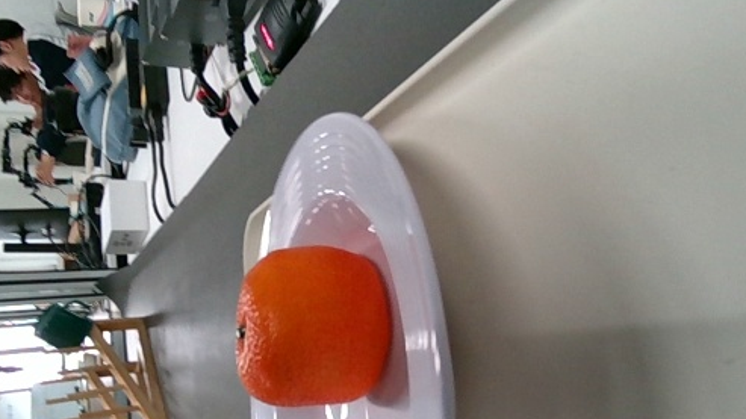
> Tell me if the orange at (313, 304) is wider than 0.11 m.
No
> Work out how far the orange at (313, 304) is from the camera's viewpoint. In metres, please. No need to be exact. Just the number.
0.22
